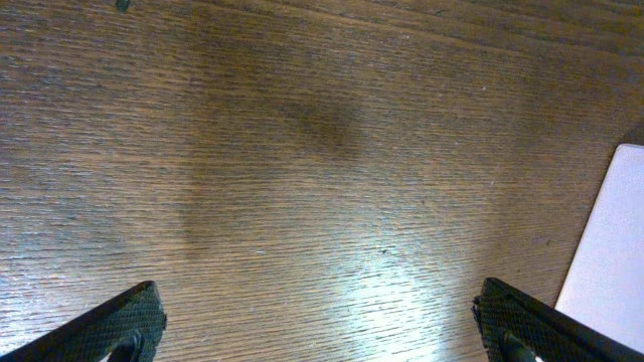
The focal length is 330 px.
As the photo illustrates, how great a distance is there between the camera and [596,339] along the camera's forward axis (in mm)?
61

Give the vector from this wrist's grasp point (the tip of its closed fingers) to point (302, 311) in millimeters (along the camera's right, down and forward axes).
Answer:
(-8, 19, 38)

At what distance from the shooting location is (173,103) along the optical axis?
98mm

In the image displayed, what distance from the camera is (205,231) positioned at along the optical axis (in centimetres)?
11.2

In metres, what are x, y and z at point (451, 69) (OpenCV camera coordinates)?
(0.047, -0.041, 0.120)

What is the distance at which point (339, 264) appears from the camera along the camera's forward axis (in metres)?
0.131

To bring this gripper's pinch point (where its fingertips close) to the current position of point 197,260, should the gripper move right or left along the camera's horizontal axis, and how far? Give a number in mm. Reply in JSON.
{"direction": "left", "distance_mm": 43}

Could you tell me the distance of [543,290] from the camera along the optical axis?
0.172 meters

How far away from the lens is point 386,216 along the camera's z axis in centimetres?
13.1

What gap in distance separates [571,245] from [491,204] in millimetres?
63

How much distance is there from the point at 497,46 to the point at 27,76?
151 millimetres

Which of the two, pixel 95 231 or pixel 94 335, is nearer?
pixel 94 335

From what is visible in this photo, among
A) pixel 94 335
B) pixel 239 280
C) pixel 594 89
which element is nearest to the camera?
pixel 94 335

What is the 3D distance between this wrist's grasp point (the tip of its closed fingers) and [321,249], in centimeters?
3.2

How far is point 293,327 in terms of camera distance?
0.134 meters

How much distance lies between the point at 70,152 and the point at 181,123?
3.2 centimetres

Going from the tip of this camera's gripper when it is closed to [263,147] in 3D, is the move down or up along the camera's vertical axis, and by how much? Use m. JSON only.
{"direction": "up", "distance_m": 0.045}

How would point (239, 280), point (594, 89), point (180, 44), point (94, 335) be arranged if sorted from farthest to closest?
point (594, 89) → point (239, 280) → point (180, 44) → point (94, 335)

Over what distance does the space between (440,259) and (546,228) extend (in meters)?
0.060

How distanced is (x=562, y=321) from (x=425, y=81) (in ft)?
0.276

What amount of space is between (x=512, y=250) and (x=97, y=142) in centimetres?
17.5

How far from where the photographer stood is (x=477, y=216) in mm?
144

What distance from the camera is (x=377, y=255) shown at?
0.443 ft

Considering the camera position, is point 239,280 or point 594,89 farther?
point 594,89

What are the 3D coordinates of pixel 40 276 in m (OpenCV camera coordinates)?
(-0.089, 0.030, 0.101)

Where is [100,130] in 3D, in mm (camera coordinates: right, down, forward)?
(-65, -15, 94)

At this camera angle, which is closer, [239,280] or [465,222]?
[239,280]
